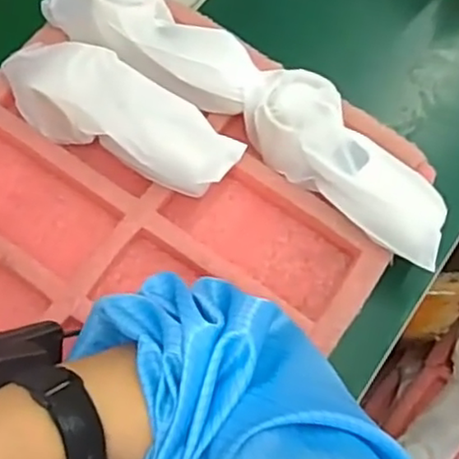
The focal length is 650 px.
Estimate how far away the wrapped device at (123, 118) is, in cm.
49.3
